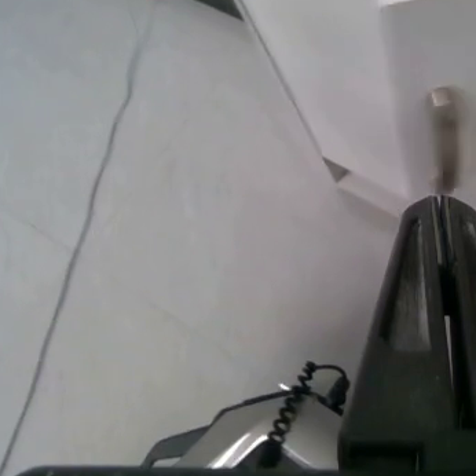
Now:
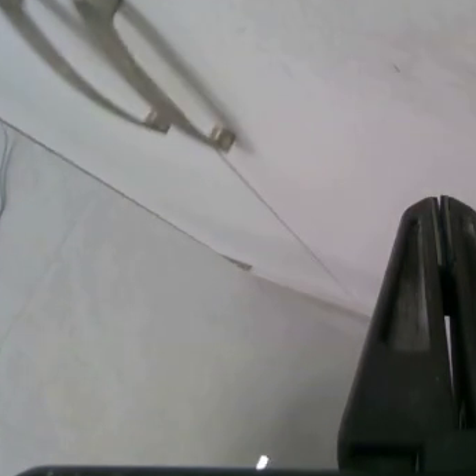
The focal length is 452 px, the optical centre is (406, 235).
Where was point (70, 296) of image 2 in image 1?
[179, 179]
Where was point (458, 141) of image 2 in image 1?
out of view
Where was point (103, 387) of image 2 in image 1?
[198, 260]
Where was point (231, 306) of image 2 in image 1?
[318, 209]
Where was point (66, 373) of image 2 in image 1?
[168, 243]
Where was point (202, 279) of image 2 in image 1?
[296, 183]
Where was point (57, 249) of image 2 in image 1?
[171, 137]
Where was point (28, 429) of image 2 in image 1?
[131, 284]
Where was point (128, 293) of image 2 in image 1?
[229, 184]
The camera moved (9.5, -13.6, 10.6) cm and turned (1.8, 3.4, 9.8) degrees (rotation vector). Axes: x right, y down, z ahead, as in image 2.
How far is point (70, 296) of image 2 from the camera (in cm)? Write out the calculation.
In image 1: (179, 179)
Lens distortion: small
Corrected for the turn = (179, 179) rotated by (-1.8, -3.4, -9.8) degrees = (140, 235)
Parallax in x = 140 - 70 = 70 px
Pixels from centre = 140 - 406 = -266 px
Depth = (focal length * move right - pixels from centre * move ahead) / parallax = (452 * 9.5 - (-266) * 10.6) / 70 = (4294 - (-2819.6)) / 70 = 7113.6 / 70 = 101.6 cm
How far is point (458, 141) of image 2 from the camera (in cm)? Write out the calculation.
In image 1: out of view, so can't triangulate
Depth ≈ 19.1 cm
